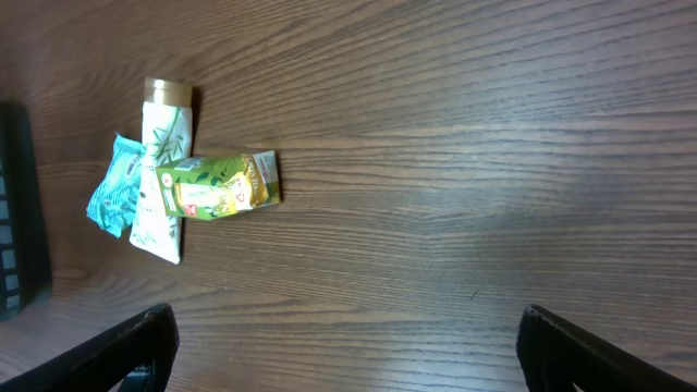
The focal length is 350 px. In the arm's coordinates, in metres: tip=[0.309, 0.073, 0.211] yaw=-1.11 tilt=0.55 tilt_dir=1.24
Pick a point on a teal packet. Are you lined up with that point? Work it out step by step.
Teal packet: at (114, 197)
Spot straight below the gripper: (450, 225)
Offset right in the image ≈ -0.397 m
Offset up in the image ≈ 0.013 m
Image right, in the arm's axes = (cos(yaw), sin(yaw)) = (cos(-1.11), sin(-1.11)) = (0.445, -0.896)
Image up, in the arm's axes = (-sin(yaw), cos(yaw)) = (0.896, 0.445)
Move = offset right * image right + offset up * image up = -0.397 * (0.445, -0.896) + 0.013 * (0.896, 0.445) = (-0.165, 0.361) m
New position = tip + move = (0.309, 0.073) + (-0.165, 0.361) = (0.144, 0.434) m
Length of the move = sqrt((-0.165)^2 + 0.361^2) = 0.397 m
Lined up (within 0.02 m)? 0.397 >= 0.02, so no
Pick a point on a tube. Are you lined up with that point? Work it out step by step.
Tube: at (156, 233)
Spot straight below the gripper: (450, 225)
Offset right in the image ≈ -0.339 m
Offset up in the image ≈ -0.029 m
Image right, in the arm's axes = (cos(yaw), sin(yaw)) = (cos(-1.11), sin(-1.11)) = (0.445, -0.896)
Image up, in the arm's axes = (-sin(yaw), cos(yaw)) = (0.896, 0.445)
Move = offset right * image right + offset up * image up = -0.339 * (0.445, -0.896) + (-0.029) * (0.896, 0.445) = (-0.177, 0.291) m
New position = tip + move = (0.309, 0.073) + (-0.177, 0.291) = (0.132, 0.364) m
Length of the move = sqrt((-0.177)^2 + 0.291^2) = 0.341 m
Lined up (within 0.02 m)? 0.341 >= 0.02, so no
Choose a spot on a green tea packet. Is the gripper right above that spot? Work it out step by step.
Green tea packet: at (214, 186)
Spot straight below the gripper: (450, 225)
Offset right in the image ≈ -0.217 m
Offset up in the image ≈ 0.030 m
Image right, in the arm's axes = (cos(yaw), sin(yaw)) = (cos(-1.11), sin(-1.11)) = (0.445, -0.896)
Image up, in the arm's axes = (-sin(yaw), cos(yaw)) = (0.896, 0.445)
Move = offset right * image right + offset up * image up = -0.217 * (0.445, -0.896) + 0.030 * (0.896, 0.445) = (-0.070, 0.208) m
New position = tip + move = (0.309, 0.073) + (-0.070, 0.208) = (0.239, 0.281) m
Length of the move = sqrt((-0.070)^2 + 0.208^2) = 0.219 m
Lined up (within 0.02 m)? 0.219 >= 0.02, so no
